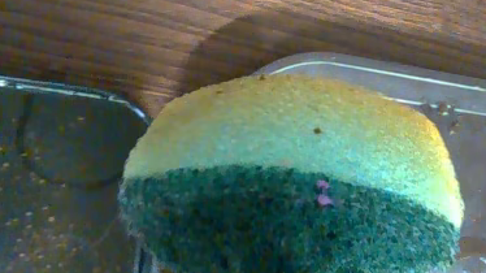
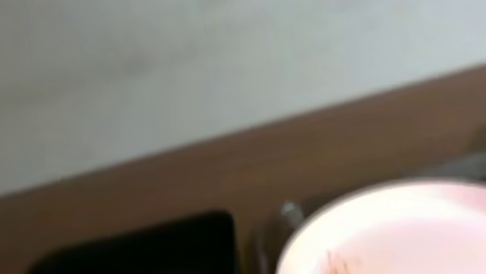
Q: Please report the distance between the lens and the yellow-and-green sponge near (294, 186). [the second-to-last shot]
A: Approx. 71 millimeters
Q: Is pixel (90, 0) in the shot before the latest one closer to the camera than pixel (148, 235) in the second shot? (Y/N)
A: Y
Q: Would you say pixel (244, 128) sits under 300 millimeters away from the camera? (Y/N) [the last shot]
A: N
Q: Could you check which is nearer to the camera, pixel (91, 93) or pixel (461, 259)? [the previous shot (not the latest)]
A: Pixel (91, 93)
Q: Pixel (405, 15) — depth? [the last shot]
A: Approx. 588 millimeters
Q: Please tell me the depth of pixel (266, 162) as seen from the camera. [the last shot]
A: Approx. 541 millimeters
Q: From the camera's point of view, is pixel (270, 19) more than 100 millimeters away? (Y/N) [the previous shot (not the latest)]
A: Y
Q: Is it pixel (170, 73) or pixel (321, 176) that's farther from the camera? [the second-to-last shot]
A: Pixel (170, 73)
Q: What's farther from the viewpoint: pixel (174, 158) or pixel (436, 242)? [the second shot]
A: Pixel (174, 158)
